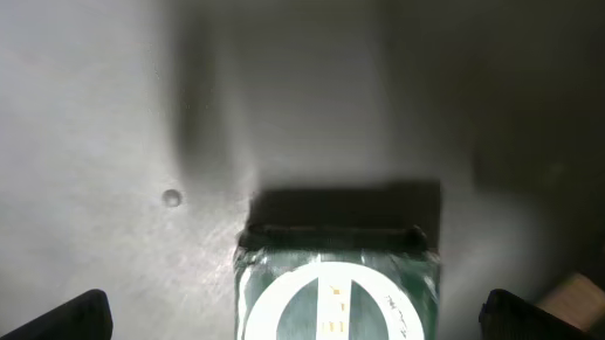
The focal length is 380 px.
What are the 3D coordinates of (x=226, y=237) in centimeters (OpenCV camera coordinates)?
(-2.7, 2.4, 13.6)

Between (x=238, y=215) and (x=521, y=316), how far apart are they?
3.47 inches

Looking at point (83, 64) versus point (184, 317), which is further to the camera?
point (184, 317)

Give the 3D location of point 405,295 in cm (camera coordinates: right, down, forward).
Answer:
(3.0, 3.7, 11.2)

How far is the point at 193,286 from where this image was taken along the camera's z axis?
14.2 centimetres

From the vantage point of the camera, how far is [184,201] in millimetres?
133

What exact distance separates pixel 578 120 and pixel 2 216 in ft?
0.66

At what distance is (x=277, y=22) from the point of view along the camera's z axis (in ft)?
0.38

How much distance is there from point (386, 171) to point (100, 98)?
99mm

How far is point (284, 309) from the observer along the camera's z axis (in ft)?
0.37

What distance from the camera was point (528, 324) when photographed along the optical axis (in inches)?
3.00

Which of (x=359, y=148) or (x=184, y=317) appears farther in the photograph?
(x=184, y=317)

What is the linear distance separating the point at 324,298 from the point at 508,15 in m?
0.10

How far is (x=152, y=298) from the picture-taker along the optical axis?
0.14 m

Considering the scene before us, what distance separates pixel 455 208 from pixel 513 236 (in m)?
0.02

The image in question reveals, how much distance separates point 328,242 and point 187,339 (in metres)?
0.08

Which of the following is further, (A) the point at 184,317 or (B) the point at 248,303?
(A) the point at 184,317

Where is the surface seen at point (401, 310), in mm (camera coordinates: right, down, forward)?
(30, 42, 113)

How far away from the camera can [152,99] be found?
0.12 m

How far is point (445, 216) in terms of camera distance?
0.13 metres

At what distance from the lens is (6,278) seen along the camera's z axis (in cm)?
14.6
